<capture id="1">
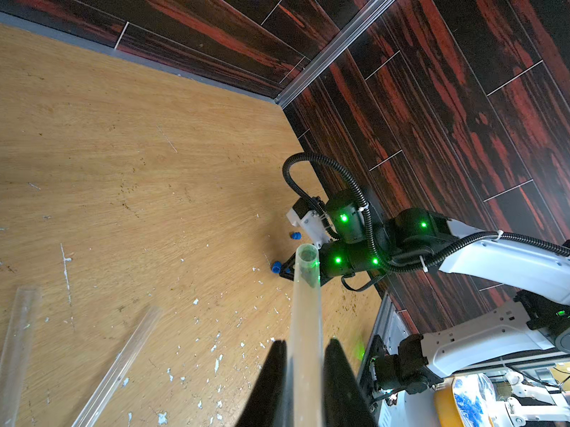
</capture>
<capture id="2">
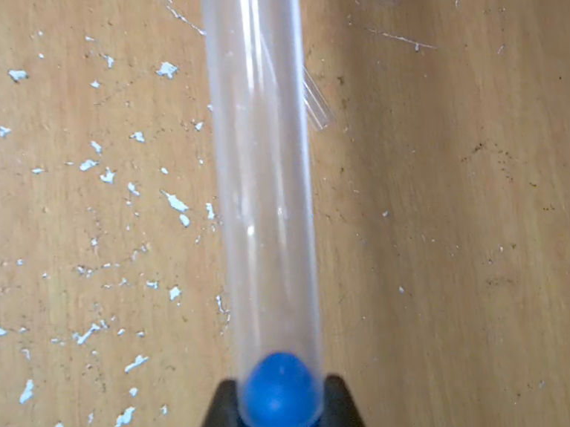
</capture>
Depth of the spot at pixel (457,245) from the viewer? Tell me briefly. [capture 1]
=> Maybe 0.295m.
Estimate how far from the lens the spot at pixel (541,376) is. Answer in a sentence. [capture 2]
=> It's roughly 0.392m from the lens.
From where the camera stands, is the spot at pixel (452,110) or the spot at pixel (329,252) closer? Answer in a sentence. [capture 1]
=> The spot at pixel (329,252) is nearer.
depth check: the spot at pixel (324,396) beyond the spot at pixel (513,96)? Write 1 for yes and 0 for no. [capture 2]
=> 0
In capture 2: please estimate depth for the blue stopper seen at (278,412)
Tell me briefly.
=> Around 0.085m.
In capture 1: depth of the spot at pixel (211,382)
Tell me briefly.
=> Around 0.305m.
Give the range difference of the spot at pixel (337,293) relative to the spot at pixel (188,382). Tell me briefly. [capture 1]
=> Roughly 0.316m.
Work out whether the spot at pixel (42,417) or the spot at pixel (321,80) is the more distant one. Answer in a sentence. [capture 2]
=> The farther one is the spot at pixel (321,80).
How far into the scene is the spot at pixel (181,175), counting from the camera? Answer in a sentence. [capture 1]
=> It's about 0.405m away.
